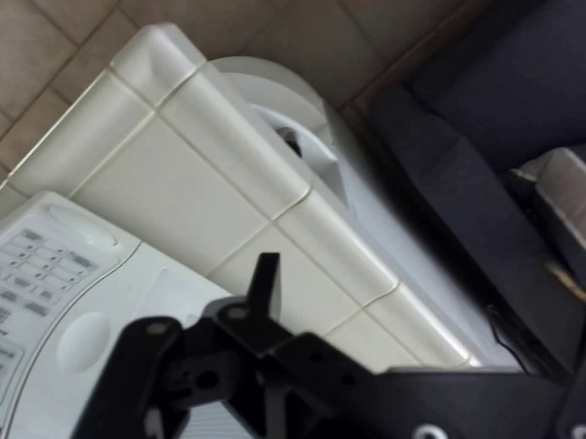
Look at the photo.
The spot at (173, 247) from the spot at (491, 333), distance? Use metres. 0.691 metres
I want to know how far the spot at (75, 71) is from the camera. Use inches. 49.4 inches
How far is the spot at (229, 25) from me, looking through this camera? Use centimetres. 119.1 centimetres
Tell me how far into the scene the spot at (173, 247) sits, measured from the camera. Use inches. 18.7 inches
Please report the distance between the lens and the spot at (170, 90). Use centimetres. 40.1 centimetres
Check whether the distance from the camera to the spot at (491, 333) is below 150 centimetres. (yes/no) yes
